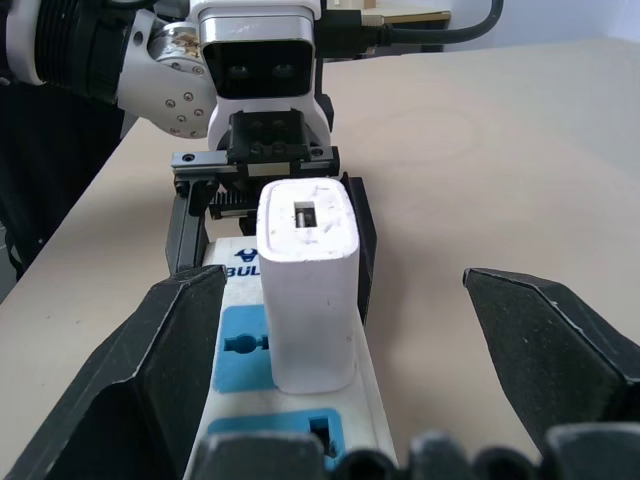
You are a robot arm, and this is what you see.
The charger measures 2.3 centimetres across.
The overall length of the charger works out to 6.0 centimetres.
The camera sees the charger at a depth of 9.5 centimetres.
